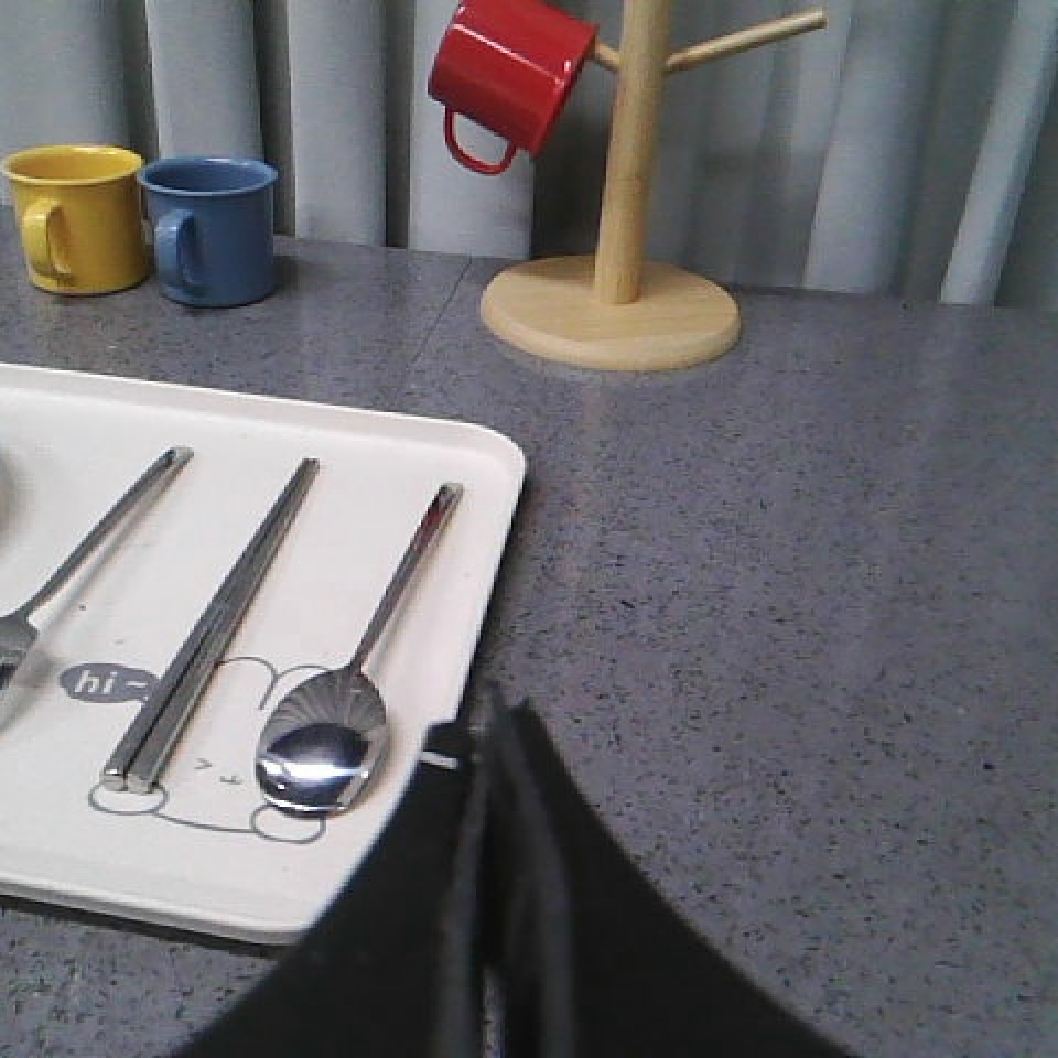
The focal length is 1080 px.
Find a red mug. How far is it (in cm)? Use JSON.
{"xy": [508, 65], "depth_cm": 54.8}
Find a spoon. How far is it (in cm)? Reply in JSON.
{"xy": [322, 748], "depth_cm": 31.6}
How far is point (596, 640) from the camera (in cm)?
37.9
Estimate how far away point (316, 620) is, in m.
0.380
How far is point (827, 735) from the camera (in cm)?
34.4
